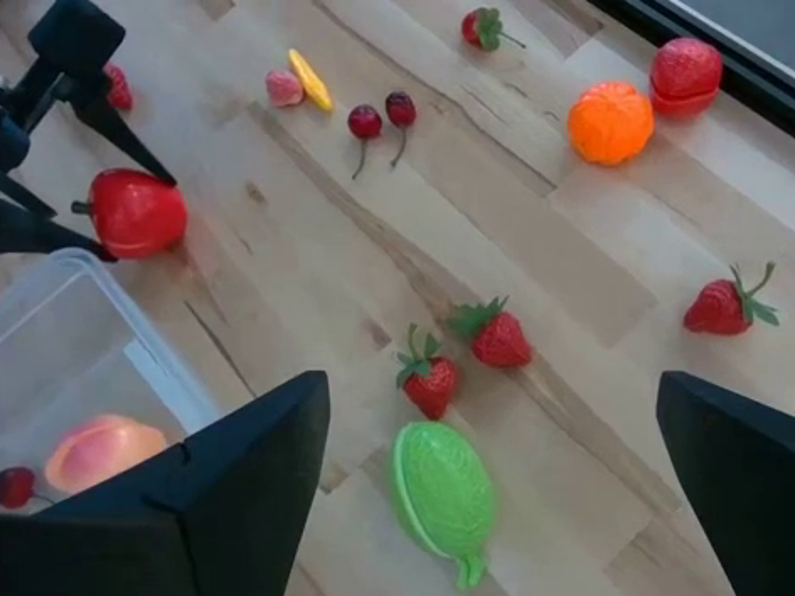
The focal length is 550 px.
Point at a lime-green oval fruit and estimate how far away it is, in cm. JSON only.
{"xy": [443, 487], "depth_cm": 26.7}
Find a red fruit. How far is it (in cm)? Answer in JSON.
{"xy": [723, 310], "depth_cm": 29.3}
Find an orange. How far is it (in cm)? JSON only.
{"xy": [612, 117], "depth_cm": 33.0}
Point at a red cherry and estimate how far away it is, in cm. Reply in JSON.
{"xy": [12, 482], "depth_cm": 32.3}
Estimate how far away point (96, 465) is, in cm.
29.9
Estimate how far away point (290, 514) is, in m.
0.09
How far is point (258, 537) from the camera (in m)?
0.07
